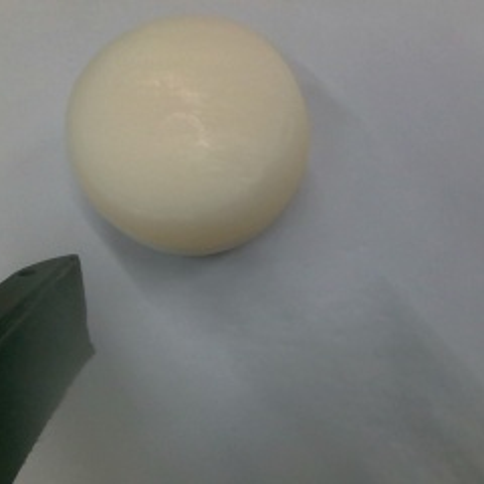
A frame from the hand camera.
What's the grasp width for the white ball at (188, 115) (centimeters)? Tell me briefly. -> To fit around the white ball at (188, 115), the fingers should spread 6.3 cm.
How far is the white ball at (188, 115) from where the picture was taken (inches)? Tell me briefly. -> From the lens, the white ball at (188, 115) is about 4.4 in away.
